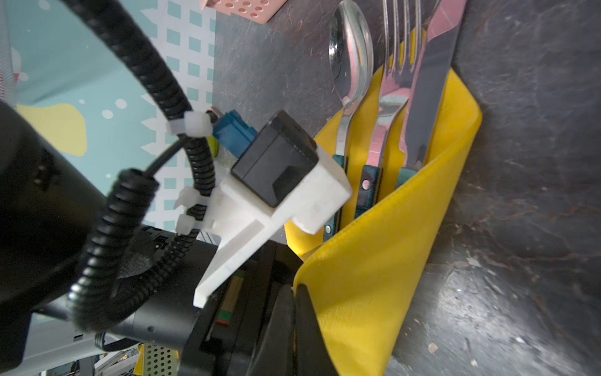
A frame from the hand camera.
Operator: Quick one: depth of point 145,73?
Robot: Somewhere near 0.062 meters.
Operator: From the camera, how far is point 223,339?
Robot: That's 0.088 meters.
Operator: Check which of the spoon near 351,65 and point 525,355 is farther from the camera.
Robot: The spoon near 351,65, by depth.
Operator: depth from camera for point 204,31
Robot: That's 0.579 meters.
